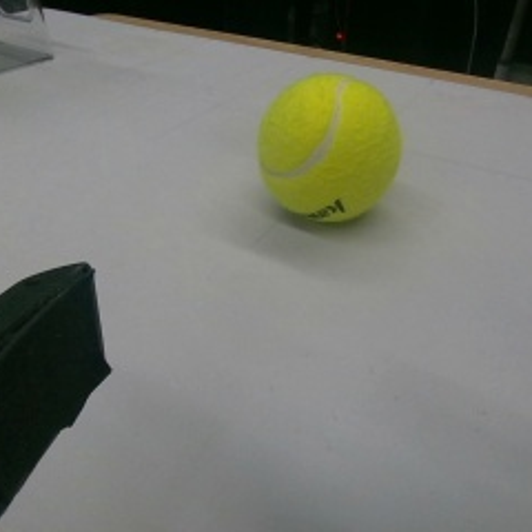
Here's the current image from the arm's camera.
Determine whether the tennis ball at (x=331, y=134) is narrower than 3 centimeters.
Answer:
No.
